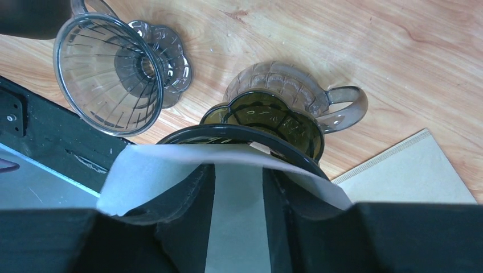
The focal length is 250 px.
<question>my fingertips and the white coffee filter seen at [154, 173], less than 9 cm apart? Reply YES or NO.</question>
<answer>YES</answer>
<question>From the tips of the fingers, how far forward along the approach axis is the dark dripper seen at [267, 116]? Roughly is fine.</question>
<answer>3 cm</answer>
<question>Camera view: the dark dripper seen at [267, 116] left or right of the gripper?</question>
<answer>right</answer>
